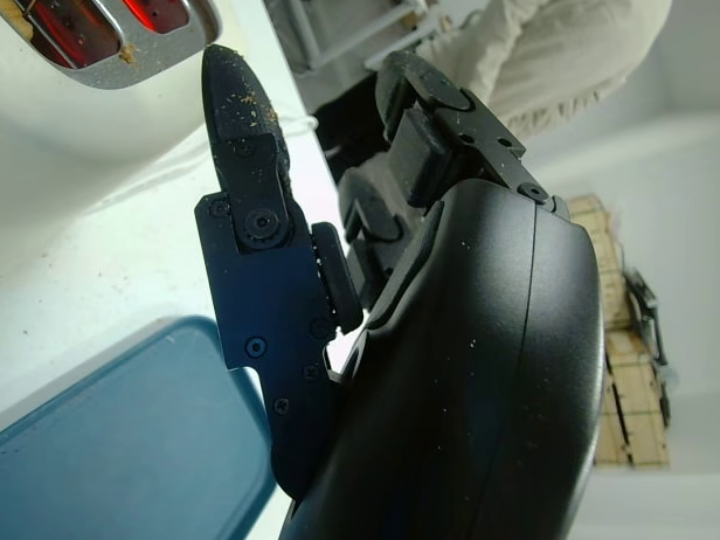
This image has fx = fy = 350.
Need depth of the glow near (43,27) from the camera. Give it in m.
0.10

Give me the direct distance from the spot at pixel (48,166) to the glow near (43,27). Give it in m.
0.06

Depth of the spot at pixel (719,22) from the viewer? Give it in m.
2.06

